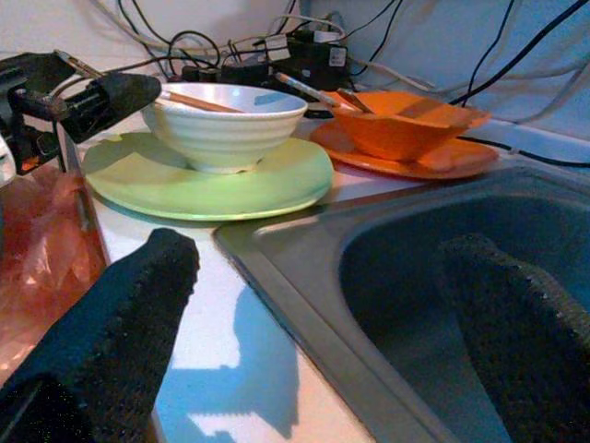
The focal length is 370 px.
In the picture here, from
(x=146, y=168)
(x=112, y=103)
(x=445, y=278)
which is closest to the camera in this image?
(x=445, y=278)

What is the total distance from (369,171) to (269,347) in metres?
0.27

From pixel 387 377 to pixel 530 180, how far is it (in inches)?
14.16

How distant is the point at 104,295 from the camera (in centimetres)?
6.7

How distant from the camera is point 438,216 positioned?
0.35 m

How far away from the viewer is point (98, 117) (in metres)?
0.24

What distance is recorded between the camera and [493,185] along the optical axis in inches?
15.72

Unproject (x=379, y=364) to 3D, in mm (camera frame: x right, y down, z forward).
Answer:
(40, 68, 172)

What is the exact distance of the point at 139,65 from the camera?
72.2 cm

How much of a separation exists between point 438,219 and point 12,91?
0.34m

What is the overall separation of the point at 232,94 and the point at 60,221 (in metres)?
0.27

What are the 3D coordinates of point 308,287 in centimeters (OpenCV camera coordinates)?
(0.9, 4.0, 21.9)

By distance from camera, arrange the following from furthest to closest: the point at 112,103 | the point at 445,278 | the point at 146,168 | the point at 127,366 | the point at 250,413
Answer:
the point at 146,168, the point at 112,103, the point at 250,413, the point at 445,278, the point at 127,366

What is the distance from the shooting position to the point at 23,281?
426 millimetres

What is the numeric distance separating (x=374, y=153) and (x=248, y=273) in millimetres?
264

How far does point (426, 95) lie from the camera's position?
2.008 ft

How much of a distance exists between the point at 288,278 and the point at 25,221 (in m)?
0.42

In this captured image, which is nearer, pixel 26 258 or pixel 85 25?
pixel 26 258

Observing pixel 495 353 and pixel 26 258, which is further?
pixel 26 258

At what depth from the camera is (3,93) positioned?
21.0 centimetres

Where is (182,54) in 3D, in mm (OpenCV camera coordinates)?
(-229, -339, 764)

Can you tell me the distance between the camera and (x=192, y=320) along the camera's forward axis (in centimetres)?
18.9

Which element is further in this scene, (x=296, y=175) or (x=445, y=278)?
(x=296, y=175)
